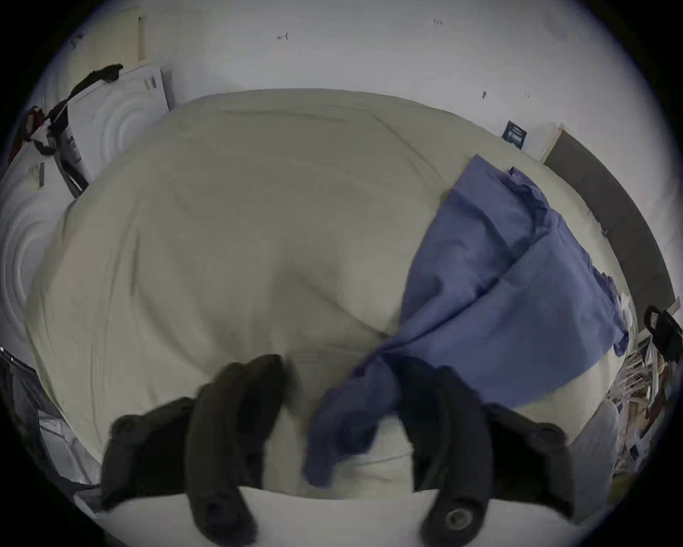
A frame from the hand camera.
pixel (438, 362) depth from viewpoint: 130 millimeters
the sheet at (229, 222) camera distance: 151 millimeters
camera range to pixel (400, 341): 132 millimeters
